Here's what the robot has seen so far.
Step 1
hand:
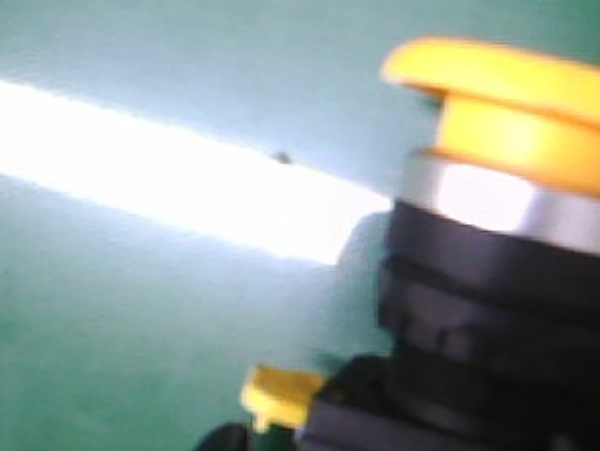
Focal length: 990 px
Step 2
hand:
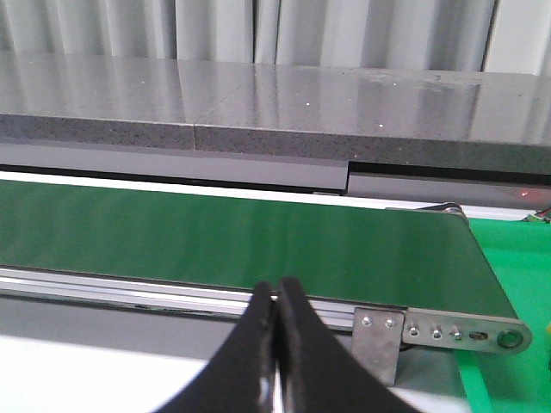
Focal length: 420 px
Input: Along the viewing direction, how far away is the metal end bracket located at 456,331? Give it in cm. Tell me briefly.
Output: About 28.5cm from the camera.
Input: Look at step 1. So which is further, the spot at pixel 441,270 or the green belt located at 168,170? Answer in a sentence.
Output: The farther one is the green belt located at 168,170.
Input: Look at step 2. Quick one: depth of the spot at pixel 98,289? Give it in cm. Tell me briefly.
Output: Around 33.2cm.
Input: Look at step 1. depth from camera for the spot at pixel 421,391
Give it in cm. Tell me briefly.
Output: Roughly 10.0cm from the viewpoint.
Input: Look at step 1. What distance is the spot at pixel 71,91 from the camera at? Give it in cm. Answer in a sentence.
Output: The depth is 13.3cm.
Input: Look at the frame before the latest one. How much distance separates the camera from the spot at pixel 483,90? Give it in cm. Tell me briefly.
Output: Roughly 9.9cm from the viewpoint.
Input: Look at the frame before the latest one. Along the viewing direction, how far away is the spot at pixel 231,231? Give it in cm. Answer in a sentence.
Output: The spot at pixel 231,231 sits about 12.9cm away.
